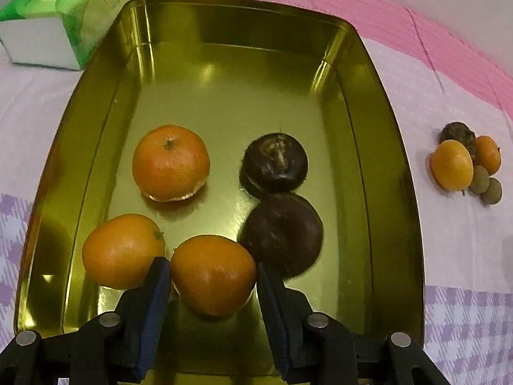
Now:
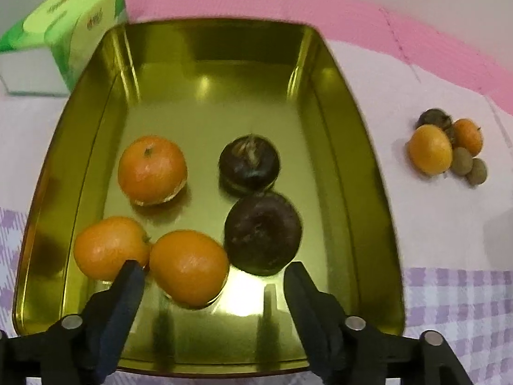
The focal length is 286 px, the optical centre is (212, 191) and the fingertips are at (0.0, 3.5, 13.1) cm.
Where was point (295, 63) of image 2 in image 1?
[324, 57]
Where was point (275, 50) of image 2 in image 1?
[304, 41]
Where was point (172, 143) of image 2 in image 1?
[196, 136]
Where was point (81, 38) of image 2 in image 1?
[95, 9]
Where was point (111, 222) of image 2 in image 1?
[128, 219]
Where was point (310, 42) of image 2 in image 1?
[345, 36]
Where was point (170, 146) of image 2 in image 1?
[193, 139]
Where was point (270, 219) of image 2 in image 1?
[291, 224]
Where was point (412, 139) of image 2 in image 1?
[436, 151]
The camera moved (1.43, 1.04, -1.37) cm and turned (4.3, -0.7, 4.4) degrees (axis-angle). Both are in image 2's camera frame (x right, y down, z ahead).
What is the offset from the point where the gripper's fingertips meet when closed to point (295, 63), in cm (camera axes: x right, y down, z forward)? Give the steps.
Match in image 1: (324, 57)
Lens distortion: too large to triangulate
Estimated depth ≈ 23.4 cm
Right of the camera ≈ 7.5 cm
Down from the camera ≈ -11.6 cm
Offset = (right, down, depth) - fingertips = (7.5, -11.6, 23.4) - (0.0, 3.5, 13.1) = (7.5, -15.1, 10.3) cm
Between the fingers? no
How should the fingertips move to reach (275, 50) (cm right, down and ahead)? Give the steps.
Match in image 1: (304, 41)
Lens distortion: too large to triangulate
Estimated depth ≈ 22.5 cm
Right of the camera ≈ 5.6 cm
Down from the camera ≈ -12.3 cm
Offset = (right, down, depth) - fingertips = (5.6, -12.3, 22.5) - (0.0, 3.5, 13.1) = (5.6, -15.8, 9.4) cm
Between the fingers? no
